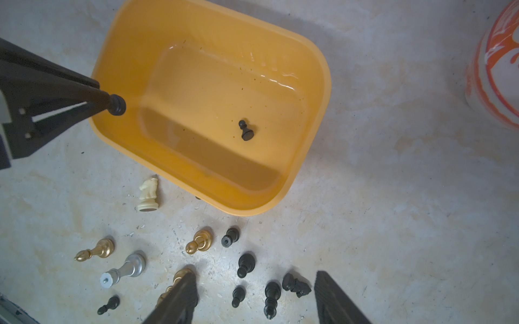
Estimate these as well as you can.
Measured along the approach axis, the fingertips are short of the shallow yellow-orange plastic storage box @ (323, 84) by 11.1cm.
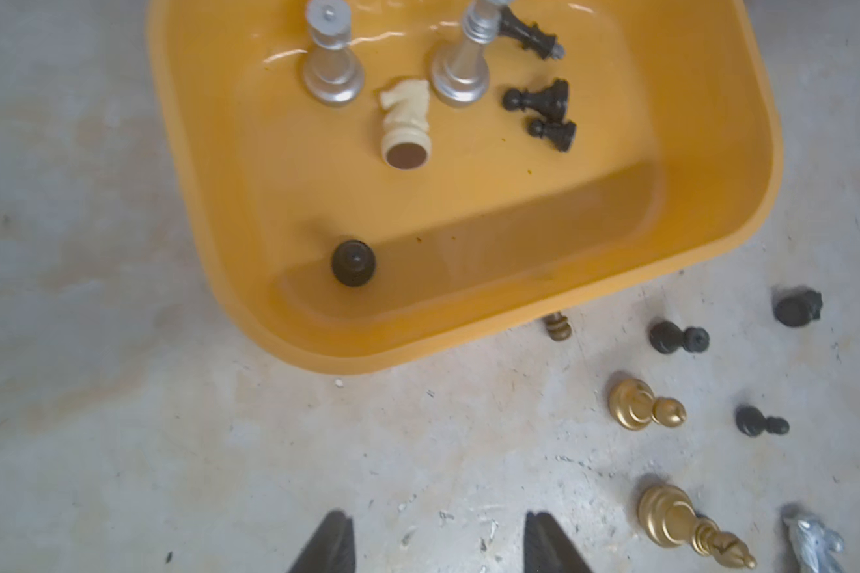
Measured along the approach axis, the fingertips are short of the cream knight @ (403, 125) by 15.4cm.
